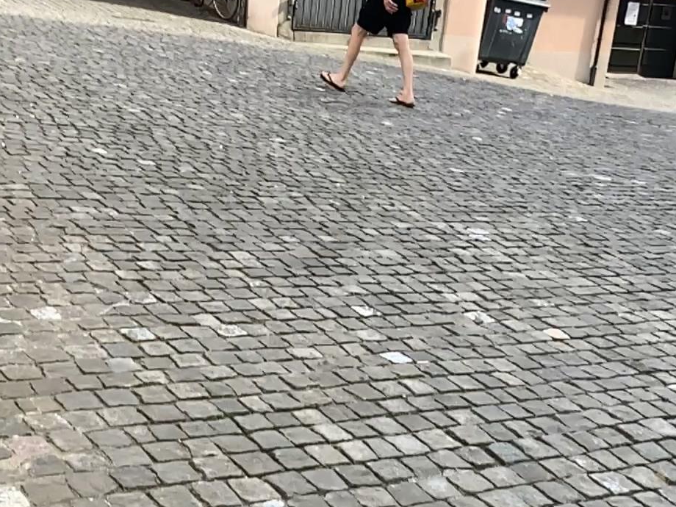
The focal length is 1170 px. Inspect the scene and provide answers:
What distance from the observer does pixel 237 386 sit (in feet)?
11.2

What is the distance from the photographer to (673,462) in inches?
134

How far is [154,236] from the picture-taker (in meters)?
4.79

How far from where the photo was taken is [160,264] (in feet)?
14.6

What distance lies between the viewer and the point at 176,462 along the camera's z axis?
2.85 m

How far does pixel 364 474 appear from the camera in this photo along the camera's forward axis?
2.98 meters

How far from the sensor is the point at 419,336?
4145mm
